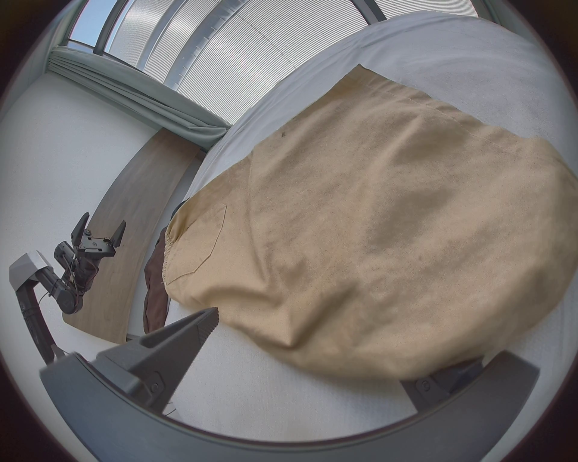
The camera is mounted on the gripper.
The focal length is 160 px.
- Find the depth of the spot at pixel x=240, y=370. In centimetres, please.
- 10.2 cm.
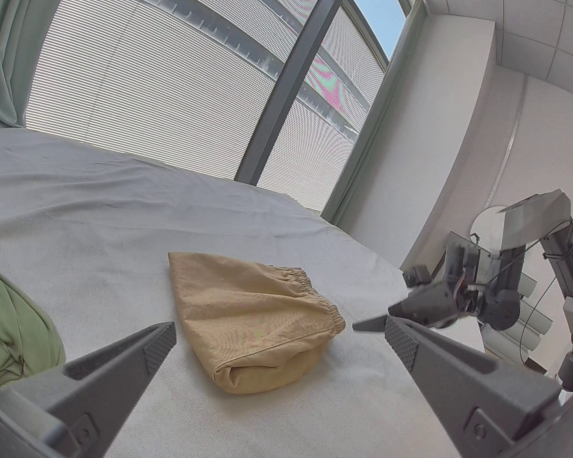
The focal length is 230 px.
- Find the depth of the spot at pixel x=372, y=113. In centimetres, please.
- 188.0 cm.
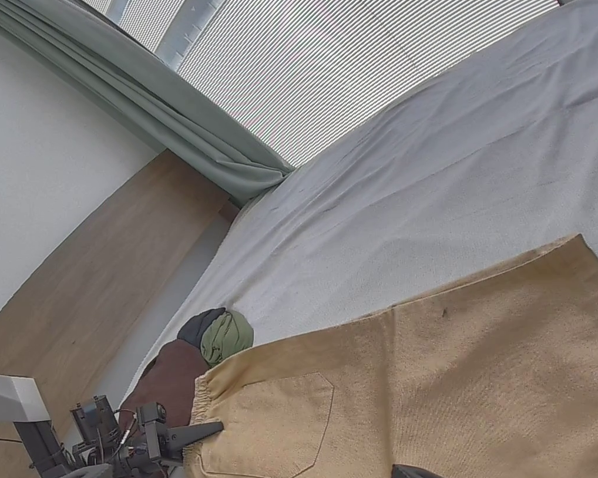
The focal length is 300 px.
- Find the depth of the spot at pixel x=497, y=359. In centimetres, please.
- 20.1 cm.
